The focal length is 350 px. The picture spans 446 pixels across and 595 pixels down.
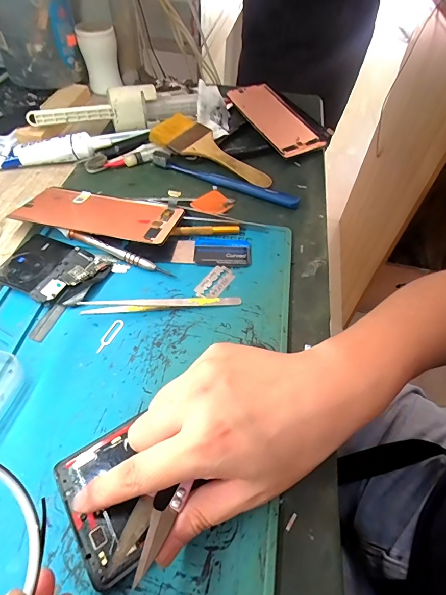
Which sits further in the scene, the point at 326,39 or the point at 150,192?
the point at 326,39

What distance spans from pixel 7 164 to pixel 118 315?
0.27 meters

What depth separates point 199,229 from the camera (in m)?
0.35

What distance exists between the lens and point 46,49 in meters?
0.47

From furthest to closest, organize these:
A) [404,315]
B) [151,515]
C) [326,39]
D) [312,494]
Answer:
[326,39], [404,315], [312,494], [151,515]

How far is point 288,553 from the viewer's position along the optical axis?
0.659 feet

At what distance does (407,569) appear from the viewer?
1.113 ft

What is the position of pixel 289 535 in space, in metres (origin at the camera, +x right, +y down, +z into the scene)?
(0.040, 0.141, 0.206)

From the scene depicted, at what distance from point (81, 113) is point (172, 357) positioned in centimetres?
35.3

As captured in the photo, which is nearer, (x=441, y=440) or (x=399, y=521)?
(x=399, y=521)

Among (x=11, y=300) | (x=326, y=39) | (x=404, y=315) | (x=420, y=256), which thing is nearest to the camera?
(x=404, y=315)

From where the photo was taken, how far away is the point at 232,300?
306 millimetres

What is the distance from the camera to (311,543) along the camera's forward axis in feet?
0.67

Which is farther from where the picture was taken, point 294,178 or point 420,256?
point 420,256

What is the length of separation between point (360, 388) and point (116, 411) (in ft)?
0.54

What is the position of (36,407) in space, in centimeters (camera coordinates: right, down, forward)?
(-13.1, 7.7, 24.3)

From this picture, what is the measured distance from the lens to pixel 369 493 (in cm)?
44.2

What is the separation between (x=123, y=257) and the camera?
324 millimetres

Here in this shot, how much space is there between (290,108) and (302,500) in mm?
488

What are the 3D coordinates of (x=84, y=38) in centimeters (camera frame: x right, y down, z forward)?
(-19.5, -36.6, 48.9)

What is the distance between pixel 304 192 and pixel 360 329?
0.22 m

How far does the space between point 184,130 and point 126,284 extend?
236 millimetres

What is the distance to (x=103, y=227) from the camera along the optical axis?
0.33 metres
